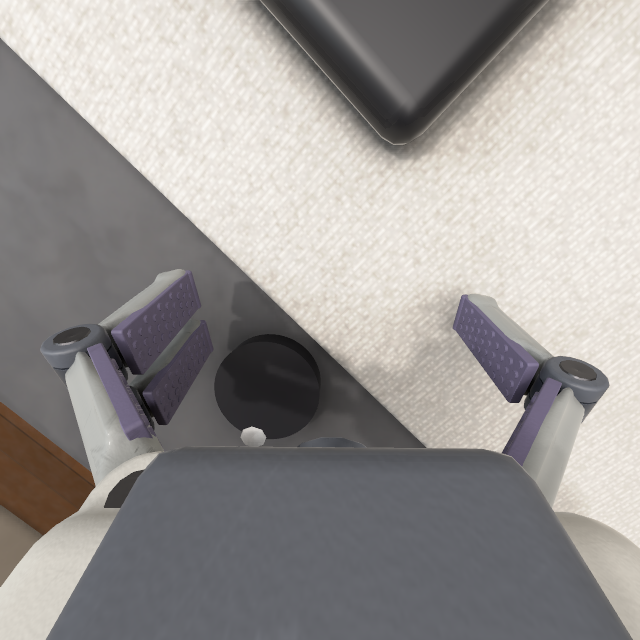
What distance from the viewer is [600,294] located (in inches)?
5.48

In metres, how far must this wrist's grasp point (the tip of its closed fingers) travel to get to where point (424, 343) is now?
0.058

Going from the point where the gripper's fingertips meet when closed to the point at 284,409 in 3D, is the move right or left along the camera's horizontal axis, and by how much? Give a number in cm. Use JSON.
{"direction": "left", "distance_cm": 2.4}

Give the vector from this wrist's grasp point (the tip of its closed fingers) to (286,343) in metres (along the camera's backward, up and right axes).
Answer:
(-0.021, -0.017, -0.023)

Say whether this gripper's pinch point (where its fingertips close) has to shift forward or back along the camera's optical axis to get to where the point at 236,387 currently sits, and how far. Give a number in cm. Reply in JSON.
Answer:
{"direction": "forward", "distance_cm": 2.4}

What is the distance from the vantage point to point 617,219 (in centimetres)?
13.1

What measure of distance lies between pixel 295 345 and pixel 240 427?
0.192 feet

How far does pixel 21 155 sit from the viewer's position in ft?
0.490

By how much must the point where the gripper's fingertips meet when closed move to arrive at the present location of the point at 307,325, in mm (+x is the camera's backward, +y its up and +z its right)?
(-19, -7, -11)

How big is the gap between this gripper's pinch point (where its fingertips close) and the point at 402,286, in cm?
4.2

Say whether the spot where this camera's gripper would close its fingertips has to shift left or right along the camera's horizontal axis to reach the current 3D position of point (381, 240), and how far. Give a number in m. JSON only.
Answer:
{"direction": "right", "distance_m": 0.027}

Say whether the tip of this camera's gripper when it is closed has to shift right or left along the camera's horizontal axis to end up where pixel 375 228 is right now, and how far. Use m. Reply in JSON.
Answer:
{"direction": "right", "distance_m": 0.024}

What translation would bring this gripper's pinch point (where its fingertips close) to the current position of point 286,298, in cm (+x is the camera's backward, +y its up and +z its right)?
(-1.6, 0.8, -2.2)

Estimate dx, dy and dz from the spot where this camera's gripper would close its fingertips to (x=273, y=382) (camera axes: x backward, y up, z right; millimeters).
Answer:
(-22, -39, -30)

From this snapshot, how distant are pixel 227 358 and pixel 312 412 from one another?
0.185 ft

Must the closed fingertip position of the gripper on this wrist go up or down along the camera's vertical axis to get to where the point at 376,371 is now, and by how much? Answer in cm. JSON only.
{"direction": "down", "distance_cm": 3.3}

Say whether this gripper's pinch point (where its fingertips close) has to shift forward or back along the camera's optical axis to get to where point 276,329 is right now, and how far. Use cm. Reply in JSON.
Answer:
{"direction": "forward", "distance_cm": 3.1}

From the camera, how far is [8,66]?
0.459 feet

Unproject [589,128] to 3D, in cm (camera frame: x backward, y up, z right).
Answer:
(-12.4, 8.5, 12.0)
